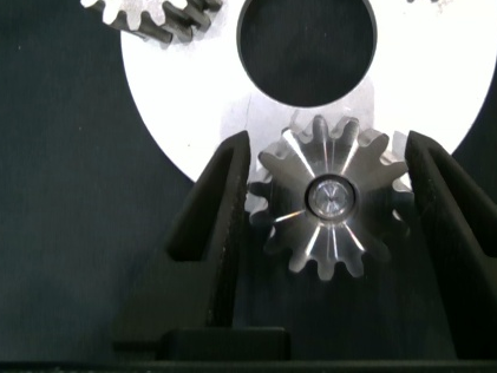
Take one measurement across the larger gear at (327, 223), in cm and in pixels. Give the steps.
Physical span ≈ 4.3 cm
Edge pixels: (324, 279), (334, 130)
Span in pixels = √((334 − 324)² + (279 − 130)²) = 149 px
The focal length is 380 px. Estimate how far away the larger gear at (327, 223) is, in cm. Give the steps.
Depth = focal length × physical span / span in pixels = 380 × 4.3 / 149 = 11.0 cm
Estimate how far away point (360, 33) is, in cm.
14.1
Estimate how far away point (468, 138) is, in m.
0.144
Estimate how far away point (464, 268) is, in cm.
8.1
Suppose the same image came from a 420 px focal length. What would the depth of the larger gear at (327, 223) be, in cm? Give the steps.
Depth = focal length × physical span / span in pixels = 420 × 4.3 / 149 = 12.1 cm
